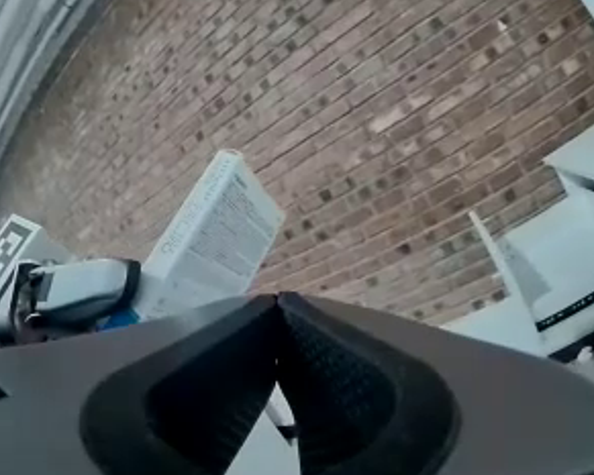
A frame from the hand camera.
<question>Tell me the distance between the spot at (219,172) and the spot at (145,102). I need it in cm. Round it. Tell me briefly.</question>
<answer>139cm</answer>
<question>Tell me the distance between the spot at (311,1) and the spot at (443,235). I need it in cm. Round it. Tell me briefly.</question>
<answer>93cm</answer>
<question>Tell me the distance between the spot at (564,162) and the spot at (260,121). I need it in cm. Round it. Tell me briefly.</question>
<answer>97cm</answer>
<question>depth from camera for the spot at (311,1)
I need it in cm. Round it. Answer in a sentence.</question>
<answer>It's about 86cm away.</answer>
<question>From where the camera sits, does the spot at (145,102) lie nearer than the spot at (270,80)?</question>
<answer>no</answer>
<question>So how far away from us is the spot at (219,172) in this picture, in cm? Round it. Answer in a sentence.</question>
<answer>It's roughly 16cm from the lens.</answer>
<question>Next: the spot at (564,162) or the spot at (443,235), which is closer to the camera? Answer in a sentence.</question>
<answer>It's the spot at (564,162).</answer>
